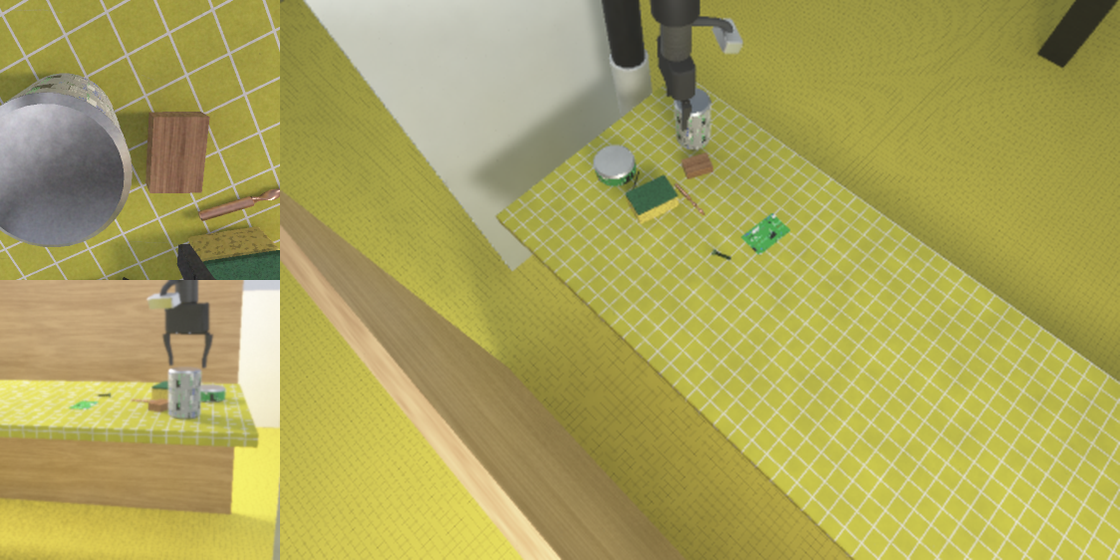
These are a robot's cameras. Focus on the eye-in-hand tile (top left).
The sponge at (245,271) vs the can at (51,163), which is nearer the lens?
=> the can
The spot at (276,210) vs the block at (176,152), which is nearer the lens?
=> the block at (176,152)
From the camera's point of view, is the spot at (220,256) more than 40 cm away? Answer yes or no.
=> no
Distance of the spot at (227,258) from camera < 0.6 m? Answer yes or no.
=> yes
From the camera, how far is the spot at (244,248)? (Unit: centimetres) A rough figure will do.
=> 26 cm
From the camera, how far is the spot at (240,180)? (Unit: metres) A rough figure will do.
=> 0.28 m
